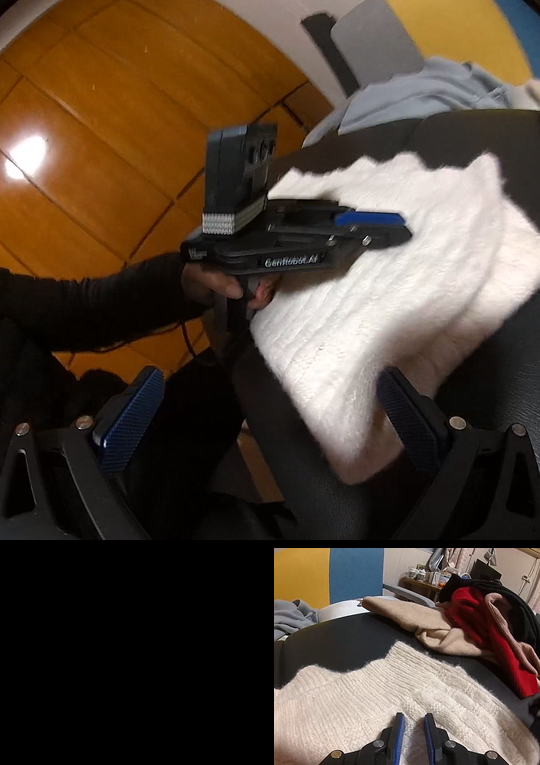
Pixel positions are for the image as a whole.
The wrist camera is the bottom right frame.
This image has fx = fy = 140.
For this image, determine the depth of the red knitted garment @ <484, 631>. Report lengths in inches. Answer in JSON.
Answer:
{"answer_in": 10.9}
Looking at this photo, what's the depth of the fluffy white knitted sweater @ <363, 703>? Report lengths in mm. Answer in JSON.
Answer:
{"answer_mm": 123}
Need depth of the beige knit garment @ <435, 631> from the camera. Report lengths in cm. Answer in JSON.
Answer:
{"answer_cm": 30.3}
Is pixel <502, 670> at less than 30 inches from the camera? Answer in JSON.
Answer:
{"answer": true}
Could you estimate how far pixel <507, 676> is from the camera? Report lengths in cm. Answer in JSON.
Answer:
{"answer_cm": 25.1}
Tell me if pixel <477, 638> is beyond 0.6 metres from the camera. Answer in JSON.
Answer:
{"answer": false}
